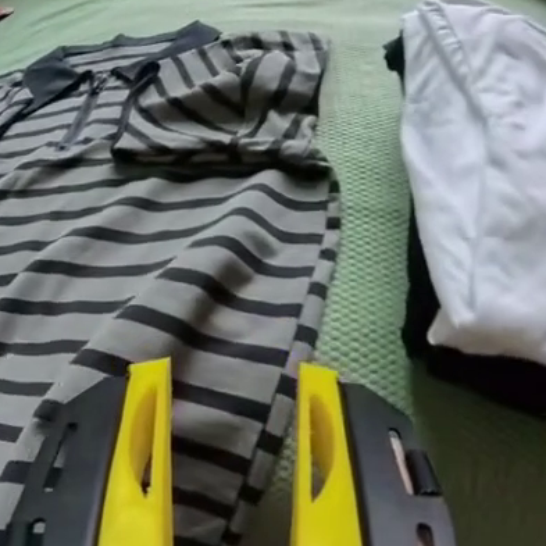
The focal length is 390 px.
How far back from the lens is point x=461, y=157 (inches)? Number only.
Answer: 7.9
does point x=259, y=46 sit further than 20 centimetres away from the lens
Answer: Yes
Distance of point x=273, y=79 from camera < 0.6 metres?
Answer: Yes
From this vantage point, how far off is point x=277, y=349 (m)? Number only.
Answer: 0.244
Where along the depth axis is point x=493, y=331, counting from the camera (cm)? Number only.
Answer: 13.1
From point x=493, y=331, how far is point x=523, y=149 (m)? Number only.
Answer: 0.108
